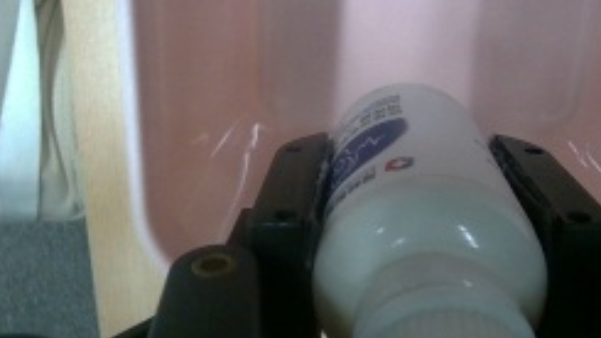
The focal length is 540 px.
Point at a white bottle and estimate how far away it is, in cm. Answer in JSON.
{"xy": [430, 273], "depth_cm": 6.5}
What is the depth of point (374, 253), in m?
0.072
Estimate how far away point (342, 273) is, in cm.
7.3
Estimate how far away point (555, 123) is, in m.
0.242
